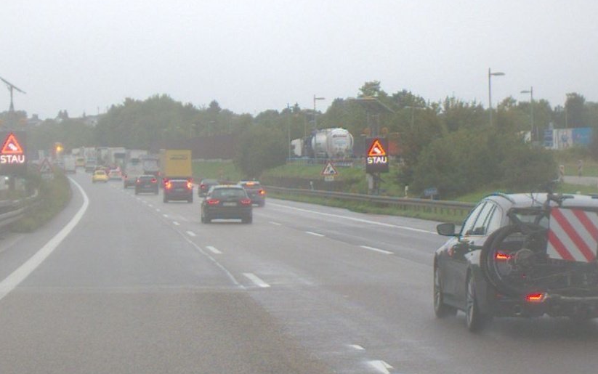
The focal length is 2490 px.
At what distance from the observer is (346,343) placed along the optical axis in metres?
24.2

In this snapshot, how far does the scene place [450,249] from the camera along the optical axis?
2347 cm

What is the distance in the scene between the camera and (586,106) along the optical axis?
919 inches

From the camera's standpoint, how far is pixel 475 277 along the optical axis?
2752 cm

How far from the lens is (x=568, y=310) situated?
2301 centimetres

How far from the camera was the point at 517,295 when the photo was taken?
23486 mm
